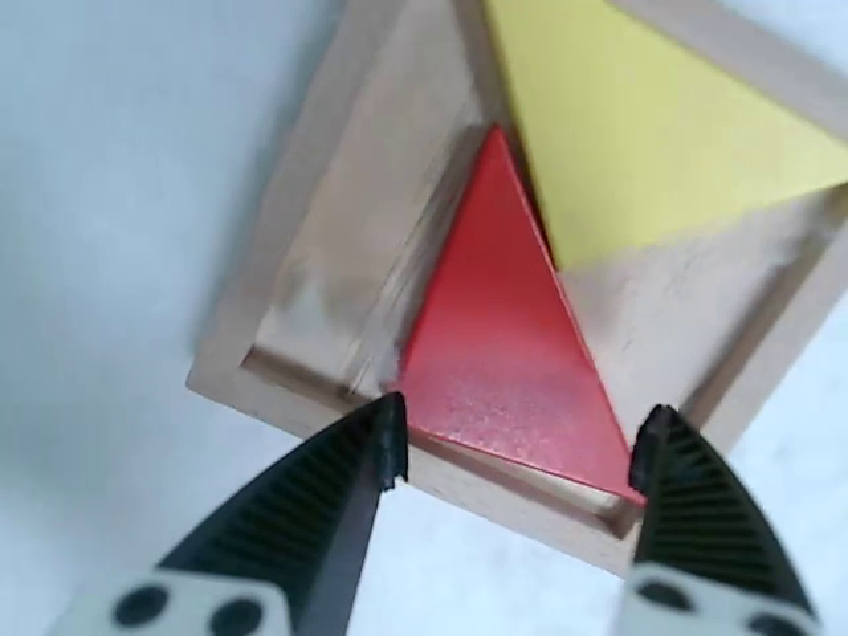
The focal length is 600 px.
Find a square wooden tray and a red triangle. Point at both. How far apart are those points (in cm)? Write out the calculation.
Square wooden tray: pixel (281, 225), depth ~ 13.7 cm
Red triangle: pixel (497, 359), depth ~ 14.4 cm
Difference across the image ~ 5.9 cm
Depth difference = 14.4 - 13.7 = 0.7 cm
Straight-line distance = sqrt(difference across the image**2 + depth difference**2) = sqrt(5.9**2 + 0.7**2) = 5.9 cm
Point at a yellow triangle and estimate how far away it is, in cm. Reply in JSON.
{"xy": [636, 131], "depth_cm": 12.7}
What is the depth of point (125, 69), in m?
0.13
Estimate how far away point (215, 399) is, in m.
0.14
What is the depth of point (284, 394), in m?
0.15
